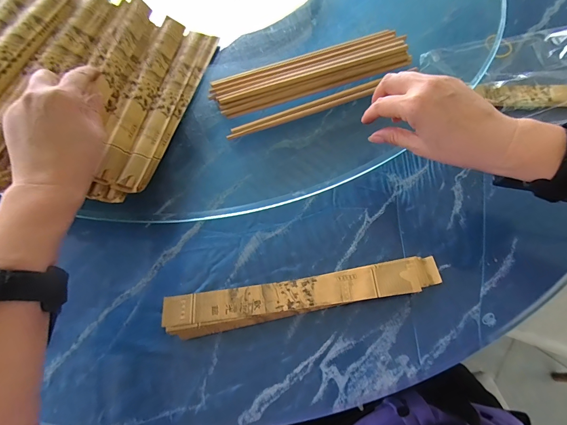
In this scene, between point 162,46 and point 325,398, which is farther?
point 162,46

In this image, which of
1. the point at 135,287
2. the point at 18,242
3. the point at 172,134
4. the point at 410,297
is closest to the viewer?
the point at 18,242

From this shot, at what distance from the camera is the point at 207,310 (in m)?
0.337

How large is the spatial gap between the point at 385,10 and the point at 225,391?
0.564 m

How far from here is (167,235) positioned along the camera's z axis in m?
0.399

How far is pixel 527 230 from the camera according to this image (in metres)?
0.382

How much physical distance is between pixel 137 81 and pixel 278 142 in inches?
7.35

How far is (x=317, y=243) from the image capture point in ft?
1.209

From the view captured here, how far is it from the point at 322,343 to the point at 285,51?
1.289ft

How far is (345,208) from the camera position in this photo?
0.382 meters

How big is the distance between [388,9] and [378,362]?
1.673ft

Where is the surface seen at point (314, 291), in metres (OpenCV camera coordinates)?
(0.034, 0.082, 0.329)

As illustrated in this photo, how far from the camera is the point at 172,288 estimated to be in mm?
369

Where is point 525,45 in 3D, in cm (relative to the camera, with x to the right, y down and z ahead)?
(37.0, -25.5, 44.5)

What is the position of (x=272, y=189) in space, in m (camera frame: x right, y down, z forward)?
(-0.011, -0.029, 0.415)

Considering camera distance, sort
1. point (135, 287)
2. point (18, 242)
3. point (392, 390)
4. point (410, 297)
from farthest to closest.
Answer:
point (135, 287)
point (410, 297)
point (392, 390)
point (18, 242)

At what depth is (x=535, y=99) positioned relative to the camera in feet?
1.304

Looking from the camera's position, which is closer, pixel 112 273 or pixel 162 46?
pixel 112 273

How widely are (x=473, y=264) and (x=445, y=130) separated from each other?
0.162 meters

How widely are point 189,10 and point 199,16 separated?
0.102 ft

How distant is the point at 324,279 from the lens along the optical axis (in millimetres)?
333

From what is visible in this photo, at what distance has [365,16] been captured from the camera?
18.95 inches

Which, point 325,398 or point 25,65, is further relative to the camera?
point 25,65
